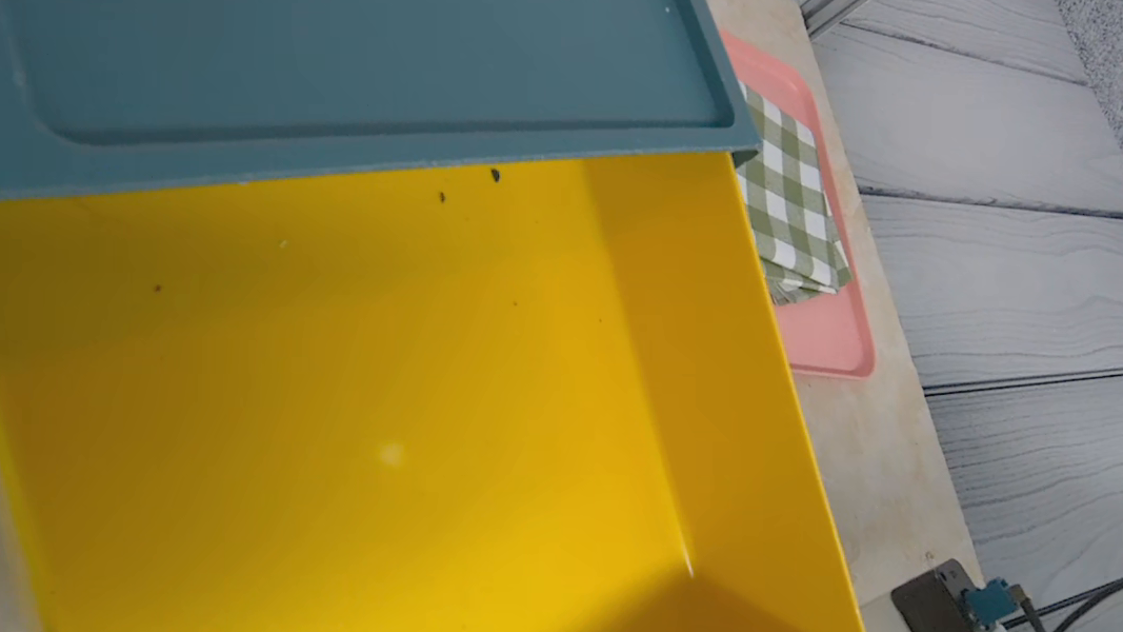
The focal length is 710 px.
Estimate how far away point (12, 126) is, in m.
0.091
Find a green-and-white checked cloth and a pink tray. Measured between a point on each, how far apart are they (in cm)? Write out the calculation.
Green-and-white checked cloth: at (797, 235), depth ≈ 61.4 cm
Pink tray: at (825, 328), depth ≈ 62.4 cm
Gap in the image plane ≈ 8.1 cm
Depth gap = 62.4 − 61.4 = 1.0 cm
Distance = √(gap in the image plane² + depth gap²) = √(8.1² + 1.0²) = 8.2 cm
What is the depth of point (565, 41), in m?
0.173
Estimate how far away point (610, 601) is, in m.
0.223
